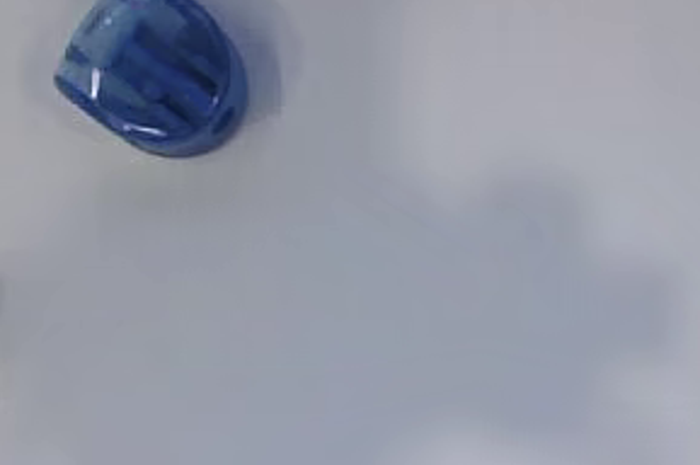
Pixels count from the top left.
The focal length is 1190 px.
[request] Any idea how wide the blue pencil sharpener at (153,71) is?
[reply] 4.1 cm
